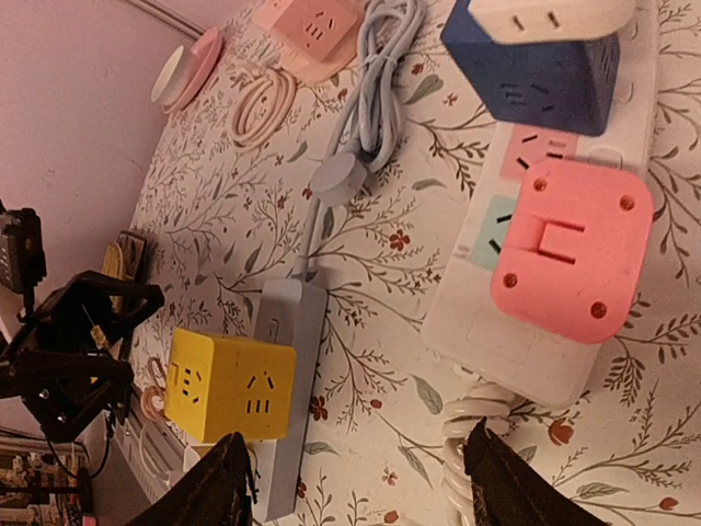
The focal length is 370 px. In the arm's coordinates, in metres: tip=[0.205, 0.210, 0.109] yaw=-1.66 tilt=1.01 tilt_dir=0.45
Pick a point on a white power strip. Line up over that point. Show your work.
White power strip: pixel (543, 366)
Spot straight below the gripper: (461, 428)
Gap right in the image ~ 0.037 m
Gap up in the image ~ 0.021 m
Image right, in the arm's axes = (cos(yaw), sin(yaw)) = (cos(-1.66), sin(-1.66)) = (-0.089, -0.996)
Image up, in the arm's axes = (-sin(yaw), cos(yaw)) = (0.996, -0.089)
Move = gap right * image right + gap up * image up = 0.037 * (-0.089, -0.996) + 0.021 * (0.996, -0.089) = (0.018, -0.039) m
New position = tip + move = (0.205, 0.210) + (0.018, -0.039) = (0.223, 0.171) m
Distance to move = sqrt(0.018**2 + (-0.039)**2) = 0.043 m
Already lined up (within 0.02 m)? 0.043 >= 0.02, so no
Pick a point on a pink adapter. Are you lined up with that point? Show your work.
Pink adapter: pixel (565, 278)
Spot straight below the gripper: (461, 428)
Gap right in the image ~ 0.053 m
Gap up in the image ~ 0.050 m
Image right, in the arm's axes = (cos(yaw), sin(yaw)) = (cos(-1.66), sin(-1.66)) = (-0.089, -0.996)
Image up, in the arm's axes = (-sin(yaw), cos(yaw)) = (0.996, -0.089)
Move = gap right * image right + gap up * image up = 0.053 * (-0.089, -0.996) + 0.050 * (0.996, -0.089) = (0.045, -0.057) m
New position = tip + move = (0.205, 0.210) + (0.045, -0.057) = (0.250, 0.153) m
Distance to move = sqrt(0.045**2 + (-0.057)**2) = 0.073 m
Lined up (within 0.02 m)? 0.073 >= 0.02, so no
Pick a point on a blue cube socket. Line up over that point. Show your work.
Blue cube socket: pixel (553, 84)
Spot straight below the gripper: (461, 428)
Gap right in the image ~ 0.072 m
Gap up in the image ~ 0.116 m
Image right, in the arm's axes = (cos(yaw), sin(yaw)) = (cos(-1.66), sin(-1.66)) = (-0.089, -0.996)
Image up, in the arm's axes = (-sin(yaw), cos(yaw)) = (0.996, -0.089)
Move = gap right * image right + gap up * image up = 0.072 * (-0.089, -0.996) + 0.116 * (0.996, -0.089) = (0.109, -0.082) m
New position = tip + move = (0.205, 0.210) + (0.109, -0.082) = (0.314, 0.128) m
Distance to move = sqrt(0.109**2 + (-0.082)**2) = 0.136 m
Already lined up (within 0.02 m)? 0.136 >= 0.02, so no
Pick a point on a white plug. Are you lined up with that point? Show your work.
White plug: pixel (509, 21)
Spot straight below the gripper: (461, 428)
Gap right in the image ~ 0.068 m
Gap up in the image ~ 0.118 m
Image right, in the arm's axes = (cos(yaw), sin(yaw)) = (cos(-1.66), sin(-1.66)) = (-0.089, -0.996)
Image up, in the arm's axes = (-sin(yaw), cos(yaw)) = (0.996, -0.089)
Move = gap right * image right + gap up * image up = 0.068 * (-0.089, -0.996) + 0.118 * (0.996, -0.089) = (0.111, -0.078) m
New position = tip + move = (0.205, 0.210) + (0.111, -0.078) = (0.316, 0.132) m
Distance to move = sqrt(0.111**2 + (-0.078)**2) = 0.136 m
Lined up (within 0.02 m)? 0.136 >= 0.02, so no
